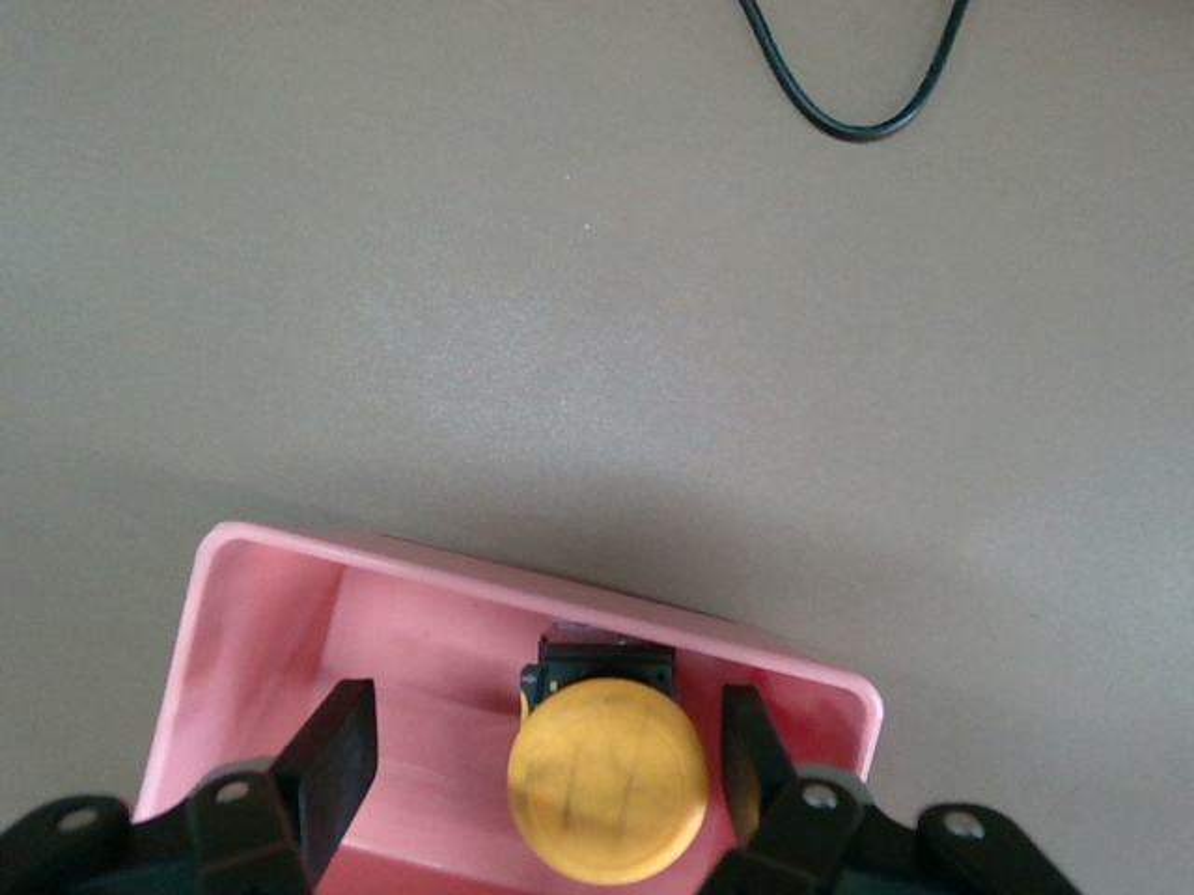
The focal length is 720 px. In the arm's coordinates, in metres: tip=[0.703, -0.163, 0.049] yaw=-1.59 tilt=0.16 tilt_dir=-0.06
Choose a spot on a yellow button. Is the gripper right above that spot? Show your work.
Yellow button: pixel (607, 774)
Spot straight below the gripper: (554, 713)
Error right in the picture ≈ 0.011 m
Error up in the picture ≈ -0.004 m
Picture right, in the arm's axes = (cos(yaw), sin(yaw)) = (cos(-1.59), sin(-1.59)) = (-0.019, -1.000)
Picture up, in the arm's axes = (-sin(yaw), cos(yaw)) = (1.000, -0.019)
Move = error right × picture right + error up × picture up = 0.011 × (-0.019, -1.000) + (-0.004) × (1.000, -0.019) = (-0.004, -0.011) m
Goal = tip + move = (0.703, -0.163) + (-0.004, -0.011) = (0.699, -0.174) m
Distance to move = √((-0.004)² + (-0.011)²) = 0.012 m
Lined up (within 0.02 m)? 0.012 < 0.02, so yes
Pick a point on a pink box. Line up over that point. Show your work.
Pink box: pixel (291, 614)
Spot straight below the gripper: (554, 713)
Error right in the picture ≈ -0.069 m
Error up in the picture ≈ 0.019 m
Picture right, in the arm's axes = (cos(yaw), sin(yaw)) = (cos(-1.59), sin(-1.59)) = (-0.019, -1.000)
Picture up, in the arm's axes = (-sin(yaw), cos(yaw)) = (1.000, -0.019)
Move = error right × picture right + error up × picture up = -0.069 × (-0.019, -1.000) + 0.019 × (1.000, -0.019) = (0.020, 0.069) m
Goal = tip + move = (0.703, -0.163) + (0.020, 0.069) = (0.723, -0.094) m
Distance to move = √(0.020² + 0.069²) = 0.072 m
Already lined up (within 0.02 m)? 0.072 ≥ 0.02, so no
